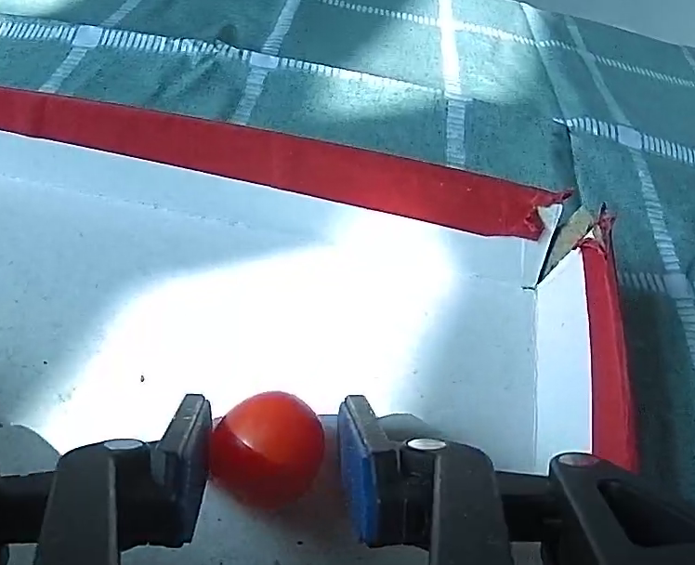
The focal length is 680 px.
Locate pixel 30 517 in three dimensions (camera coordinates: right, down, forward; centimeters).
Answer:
(-4.1, 3.2, 8.2)

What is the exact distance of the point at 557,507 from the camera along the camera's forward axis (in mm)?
85

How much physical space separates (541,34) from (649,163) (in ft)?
0.460

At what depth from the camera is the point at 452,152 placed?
0.935 feet

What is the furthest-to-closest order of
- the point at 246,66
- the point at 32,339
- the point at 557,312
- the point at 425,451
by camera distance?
the point at 246,66, the point at 557,312, the point at 32,339, the point at 425,451

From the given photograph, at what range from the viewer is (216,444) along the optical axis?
141 millimetres

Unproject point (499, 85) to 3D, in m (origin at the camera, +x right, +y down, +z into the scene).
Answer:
(0.079, -0.099, 0.340)

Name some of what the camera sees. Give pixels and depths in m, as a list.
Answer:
- red cherry tomato [268,450]: 0.137 m
- tray [190,148]: 0.215 m

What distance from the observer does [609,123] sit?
1.073 ft

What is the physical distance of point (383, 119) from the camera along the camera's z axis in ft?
0.966

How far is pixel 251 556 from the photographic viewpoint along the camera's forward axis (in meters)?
0.149

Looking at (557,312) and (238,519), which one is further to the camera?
(557,312)

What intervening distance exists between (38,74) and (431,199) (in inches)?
7.65

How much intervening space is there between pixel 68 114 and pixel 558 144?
0.684ft

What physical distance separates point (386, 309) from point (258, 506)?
0.076 meters

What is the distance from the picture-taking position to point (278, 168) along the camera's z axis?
0.216 meters

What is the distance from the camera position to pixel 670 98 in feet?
1.223

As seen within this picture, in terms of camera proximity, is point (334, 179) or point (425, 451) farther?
point (334, 179)
